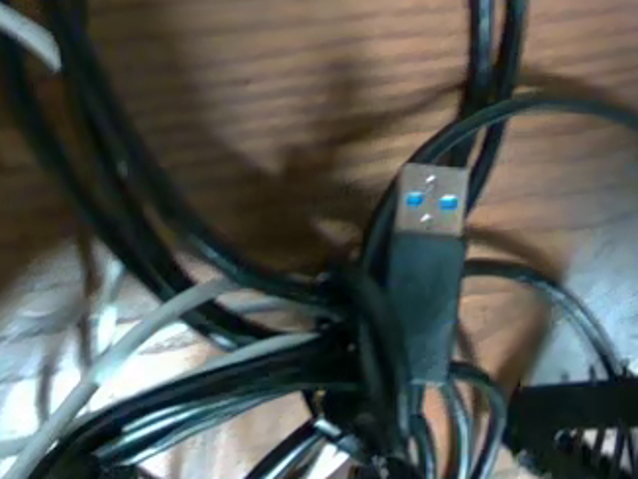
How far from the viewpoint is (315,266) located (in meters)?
0.148

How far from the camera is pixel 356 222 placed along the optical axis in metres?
0.152

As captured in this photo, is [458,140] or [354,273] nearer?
[354,273]

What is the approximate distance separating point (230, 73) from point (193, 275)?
1.65 inches

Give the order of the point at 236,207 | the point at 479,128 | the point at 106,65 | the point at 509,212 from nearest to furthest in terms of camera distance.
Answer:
the point at 106,65 → the point at 236,207 → the point at 479,128 → the point at 509,212

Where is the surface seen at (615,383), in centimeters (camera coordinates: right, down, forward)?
(7.5, 3.7, 16.9)

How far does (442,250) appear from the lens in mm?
121

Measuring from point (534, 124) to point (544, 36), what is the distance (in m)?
0.022

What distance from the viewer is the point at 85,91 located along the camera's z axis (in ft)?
0.359

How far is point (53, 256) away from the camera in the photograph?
0.384 feet

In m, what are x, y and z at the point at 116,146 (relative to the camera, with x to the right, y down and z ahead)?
(-0.037, -0.017, 0.114)

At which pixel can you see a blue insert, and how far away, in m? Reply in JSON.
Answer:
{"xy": [417, 201], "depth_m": 0.121}

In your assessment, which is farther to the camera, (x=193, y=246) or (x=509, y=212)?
(x=509, y=212)

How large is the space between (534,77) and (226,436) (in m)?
0.117

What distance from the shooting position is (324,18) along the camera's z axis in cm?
13.5

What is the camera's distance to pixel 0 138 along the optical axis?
10.8cm

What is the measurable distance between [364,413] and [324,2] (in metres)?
0.082

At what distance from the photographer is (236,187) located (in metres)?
0.134
